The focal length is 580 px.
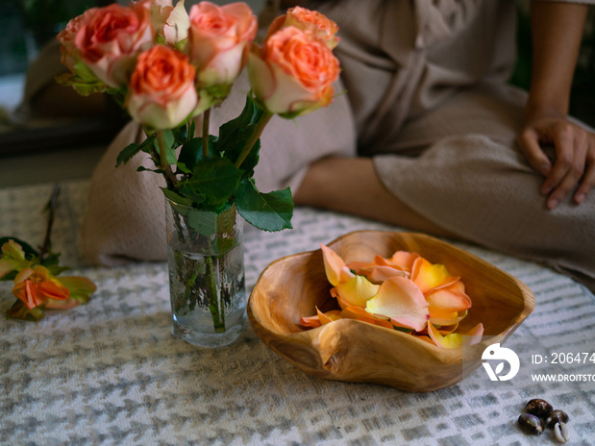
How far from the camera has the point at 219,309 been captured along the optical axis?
2.28 feet

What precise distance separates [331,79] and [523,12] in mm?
1331

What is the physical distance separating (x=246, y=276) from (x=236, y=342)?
161mm

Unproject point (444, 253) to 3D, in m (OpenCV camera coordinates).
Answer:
(0.19, 0.04, 0.75)

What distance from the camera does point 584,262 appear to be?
917 mm

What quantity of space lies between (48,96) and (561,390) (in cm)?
121

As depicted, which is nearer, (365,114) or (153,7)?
(153,7)

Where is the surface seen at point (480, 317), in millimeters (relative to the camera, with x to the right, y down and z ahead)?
(220, 114, 693)

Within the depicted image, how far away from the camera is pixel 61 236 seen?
3.26ft

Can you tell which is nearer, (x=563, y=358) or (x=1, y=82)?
(x=563, y=358)

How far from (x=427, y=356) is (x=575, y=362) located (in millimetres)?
292

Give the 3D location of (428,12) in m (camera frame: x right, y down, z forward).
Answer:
(0.23, -0.37, 1.03)

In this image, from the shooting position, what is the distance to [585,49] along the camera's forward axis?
1.61m

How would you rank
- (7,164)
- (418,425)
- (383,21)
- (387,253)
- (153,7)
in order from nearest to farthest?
(153,7), (418,425), (387,253), (383,21), (7,164)

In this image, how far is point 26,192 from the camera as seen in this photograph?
1143mm

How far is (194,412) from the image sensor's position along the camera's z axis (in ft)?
2.14

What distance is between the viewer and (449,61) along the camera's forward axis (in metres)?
1.14

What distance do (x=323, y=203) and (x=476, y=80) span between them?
0.43 m

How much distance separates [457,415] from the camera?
0.65 metres

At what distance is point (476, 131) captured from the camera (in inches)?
42.1

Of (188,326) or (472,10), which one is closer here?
(188,326)

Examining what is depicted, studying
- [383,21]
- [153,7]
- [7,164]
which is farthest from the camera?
[7,164]

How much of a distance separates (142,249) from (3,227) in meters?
0.31
